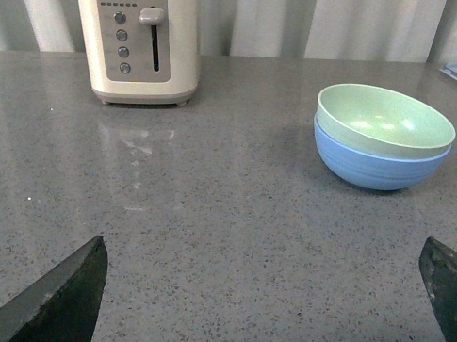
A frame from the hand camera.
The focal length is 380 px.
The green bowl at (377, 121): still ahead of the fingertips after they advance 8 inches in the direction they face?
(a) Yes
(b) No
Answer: (a) Yes
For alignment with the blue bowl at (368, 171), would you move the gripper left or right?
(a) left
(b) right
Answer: (b) right
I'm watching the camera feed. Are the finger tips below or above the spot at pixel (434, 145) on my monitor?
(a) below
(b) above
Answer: (a) below
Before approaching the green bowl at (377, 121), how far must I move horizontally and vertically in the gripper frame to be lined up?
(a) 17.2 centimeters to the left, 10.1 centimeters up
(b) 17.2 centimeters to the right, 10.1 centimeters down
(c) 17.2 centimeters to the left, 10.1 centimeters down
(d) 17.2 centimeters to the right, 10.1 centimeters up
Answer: (b) 17.2 centimeters to the right, 10.1 centimeters down
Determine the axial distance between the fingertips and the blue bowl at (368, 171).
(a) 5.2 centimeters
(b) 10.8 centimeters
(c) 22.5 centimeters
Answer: (c) 22.5 centimeters
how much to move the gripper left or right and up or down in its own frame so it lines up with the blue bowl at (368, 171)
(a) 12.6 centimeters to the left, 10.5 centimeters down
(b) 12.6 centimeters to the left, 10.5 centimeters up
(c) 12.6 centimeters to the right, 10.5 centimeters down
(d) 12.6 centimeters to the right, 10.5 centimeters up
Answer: (c) 12.6 centimeters to the right, 10.5 centimeters down
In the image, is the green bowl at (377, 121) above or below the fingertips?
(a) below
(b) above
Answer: (b) above
